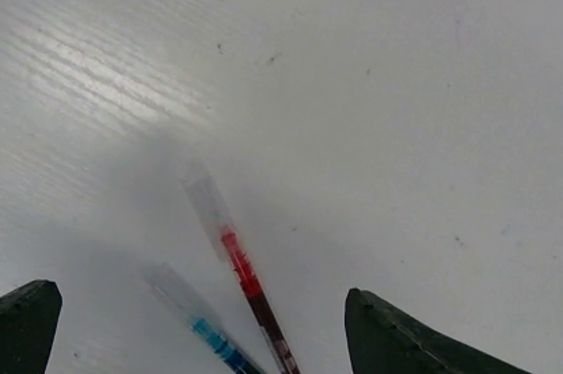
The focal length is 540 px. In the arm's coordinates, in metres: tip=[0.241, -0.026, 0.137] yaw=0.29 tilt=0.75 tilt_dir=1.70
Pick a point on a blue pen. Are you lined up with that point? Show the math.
Blue pen: at (172, 290)
Spot straight below the gripper: (171, 235)
Offset right in the picture ≈ 0.001 m
Offset up in the picture ≈ -0.029 m
Picture right, in the arm's axes = (cos(yaw), sin(yaw)) = (cos(0.29), sin(0.29)) = (0.958, 0.286)
Picture up, in the arm's axes = (-sin(yaw), cos(yaw)) = (-0.286, 0.958)
Move = offset right × picture right + offset up × picture up = 0.001 × (0.958, 0.286) + (-0.029) × (-0.286, 0.958) = (0.009, -0.027) m
Target = tip + move = (0.241, -0.026) + (0.009, -0.027) = (0.250, -0.053) m
Length of the move = √(0.009² + (-0.027)²) = 0.028 m
Lined up (within 0.02 m)? 0.028 ≥ 0.02, so no
